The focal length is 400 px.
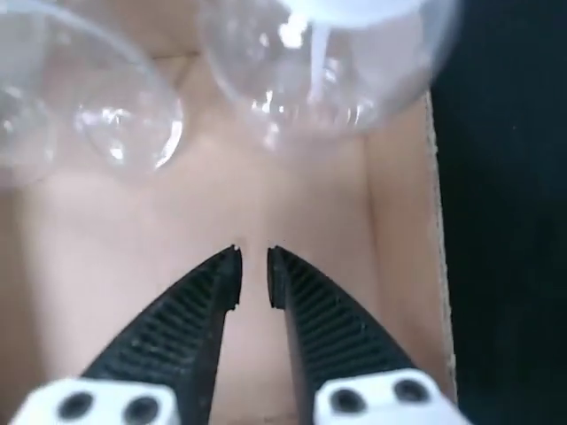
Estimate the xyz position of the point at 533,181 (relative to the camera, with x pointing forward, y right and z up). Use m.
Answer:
(0.164, 0.103, 0.010)

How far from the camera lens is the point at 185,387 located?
0.081 m

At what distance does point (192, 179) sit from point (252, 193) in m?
0.025

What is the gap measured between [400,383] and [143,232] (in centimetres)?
12.1

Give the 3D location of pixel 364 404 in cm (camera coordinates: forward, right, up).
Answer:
(7.6, 1.6, -3.7)

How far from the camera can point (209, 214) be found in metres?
0.167

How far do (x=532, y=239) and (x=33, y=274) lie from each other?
20.7 cm

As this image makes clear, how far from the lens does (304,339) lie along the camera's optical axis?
9.4 cm

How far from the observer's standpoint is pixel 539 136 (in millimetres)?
162

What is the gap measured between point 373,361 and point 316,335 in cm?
1.4

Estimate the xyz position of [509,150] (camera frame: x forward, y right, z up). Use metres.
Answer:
(0.163, 0.093, 0.023)

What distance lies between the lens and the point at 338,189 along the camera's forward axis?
0.166 m

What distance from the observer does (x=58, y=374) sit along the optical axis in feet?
0.563

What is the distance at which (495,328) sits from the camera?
6.70 inches

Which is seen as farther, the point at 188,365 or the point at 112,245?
the point at 112,245

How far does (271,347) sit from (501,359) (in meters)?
0.098

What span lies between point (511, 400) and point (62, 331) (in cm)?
19.4

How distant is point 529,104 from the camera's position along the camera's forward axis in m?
0.162

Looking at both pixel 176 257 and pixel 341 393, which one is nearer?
pixel 341 393

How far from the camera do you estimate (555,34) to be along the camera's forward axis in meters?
0.159

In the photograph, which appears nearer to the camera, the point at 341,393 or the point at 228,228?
the point at 341,393
